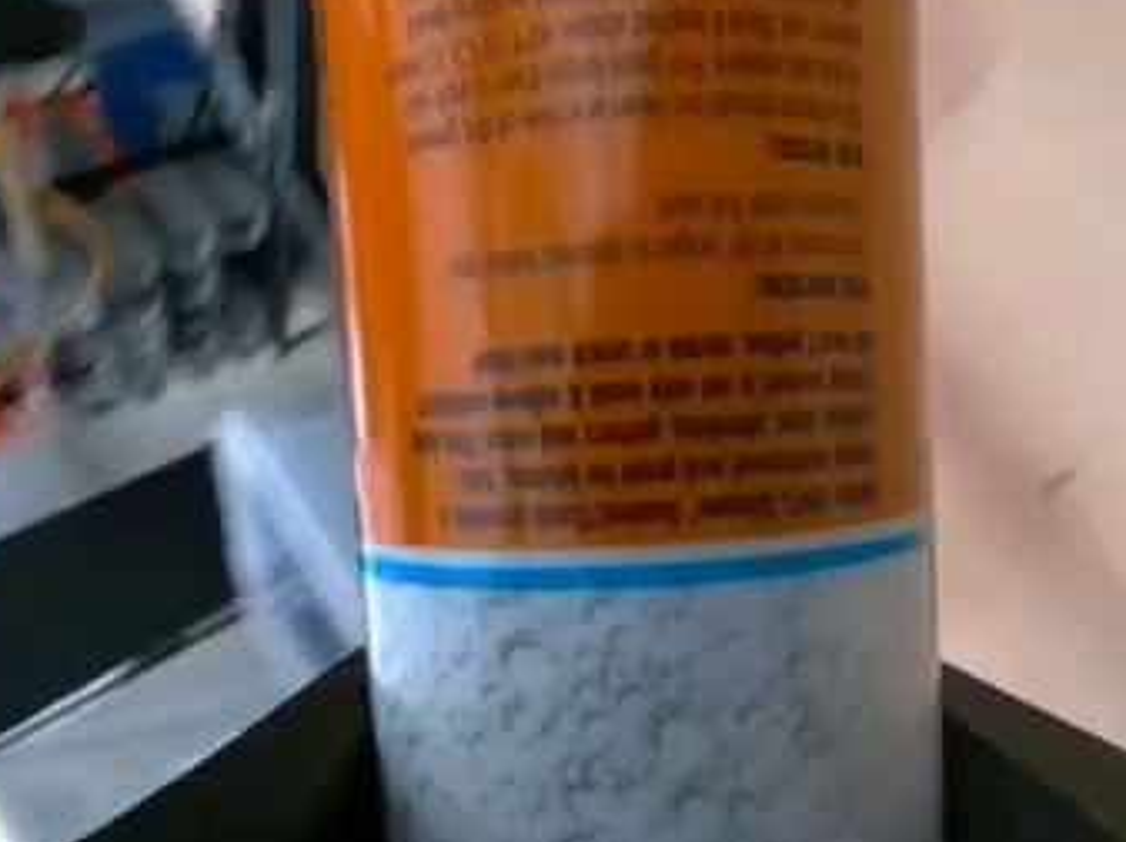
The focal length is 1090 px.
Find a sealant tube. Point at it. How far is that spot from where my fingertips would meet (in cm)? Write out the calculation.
Where the fingertips would meet: pixel (650, 703), depth ≈ 11.0 cm
Sealant tube: pixel (619, 68), depth ≈ 7.2 cm
Ahead = object depth - fingertip depth = 7.2 - 11.0 = -3.8 cm
Right of the fingertips ≈ -0.5 cm
Down from the fingertips ≈ -4.9 cm
Total distance = √(ahead² + right² + down²) = √((-3.8)² + (-0.5)² + (-4.9)²) = 6.2 cm
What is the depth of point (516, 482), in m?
0.075
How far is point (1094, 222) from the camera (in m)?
0.230
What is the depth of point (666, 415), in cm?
7.3
